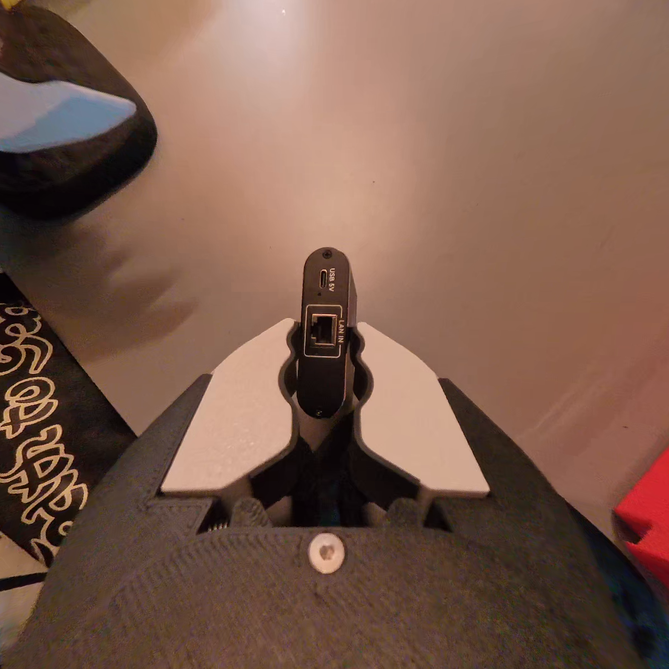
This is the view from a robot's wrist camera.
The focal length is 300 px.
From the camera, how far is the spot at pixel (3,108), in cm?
11.7 cm
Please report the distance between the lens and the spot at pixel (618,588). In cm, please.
14.1 cm
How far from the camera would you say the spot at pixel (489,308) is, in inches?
7.7 in
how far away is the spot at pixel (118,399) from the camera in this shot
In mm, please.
182 mm
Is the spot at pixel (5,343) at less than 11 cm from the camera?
no
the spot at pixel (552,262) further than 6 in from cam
yes
